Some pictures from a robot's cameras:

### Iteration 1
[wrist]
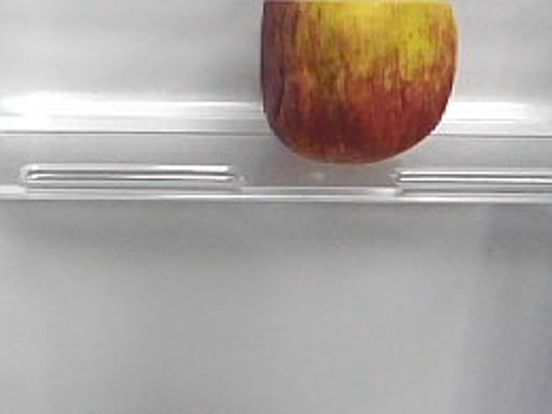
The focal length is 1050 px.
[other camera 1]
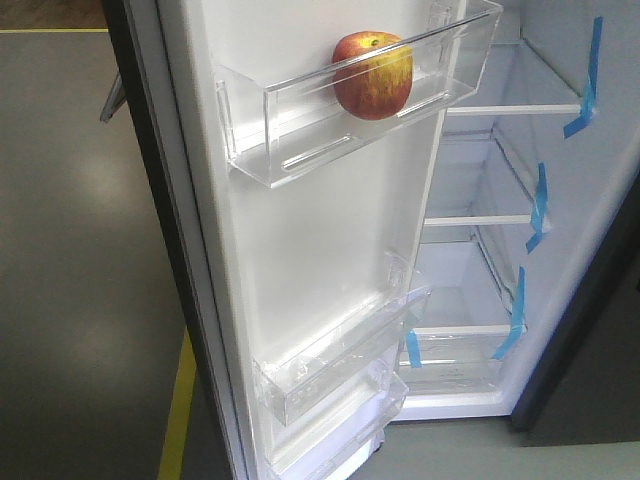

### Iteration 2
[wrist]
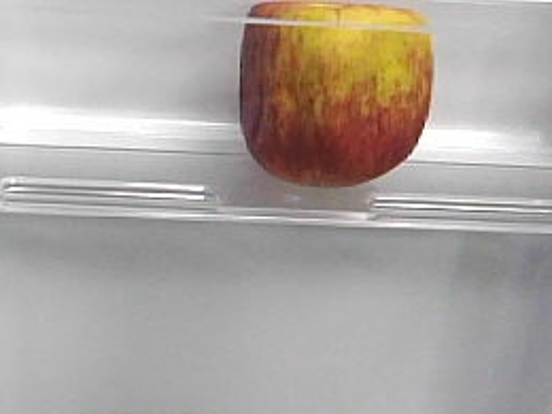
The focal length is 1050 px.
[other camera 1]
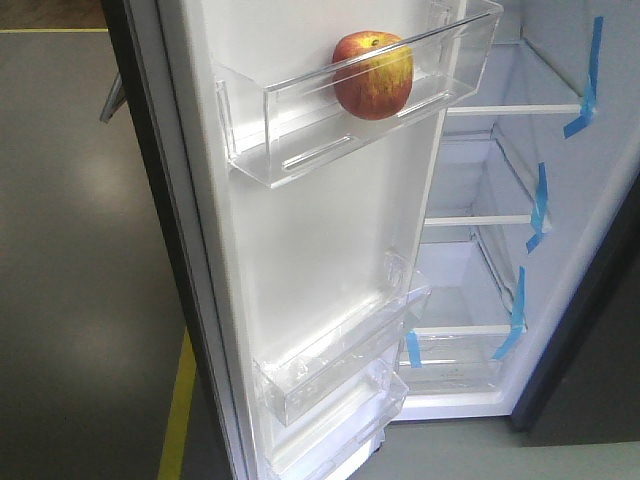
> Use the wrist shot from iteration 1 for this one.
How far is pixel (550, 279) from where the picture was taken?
Estimated at 47.8 centimeters.
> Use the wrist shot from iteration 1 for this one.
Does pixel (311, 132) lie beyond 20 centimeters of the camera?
yes
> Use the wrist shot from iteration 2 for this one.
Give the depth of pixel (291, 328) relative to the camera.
I'd estimate 47.5 centimeters.
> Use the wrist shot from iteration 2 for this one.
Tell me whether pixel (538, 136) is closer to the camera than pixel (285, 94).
no
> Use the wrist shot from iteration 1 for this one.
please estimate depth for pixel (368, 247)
46.3 centimeters from the camera.
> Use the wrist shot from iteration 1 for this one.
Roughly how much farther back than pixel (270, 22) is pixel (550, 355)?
Something like 13.1 centimeters.
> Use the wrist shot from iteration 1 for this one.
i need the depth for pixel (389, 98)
Around 35.6 centimeters.
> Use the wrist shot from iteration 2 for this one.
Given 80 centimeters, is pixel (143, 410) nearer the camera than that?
yes
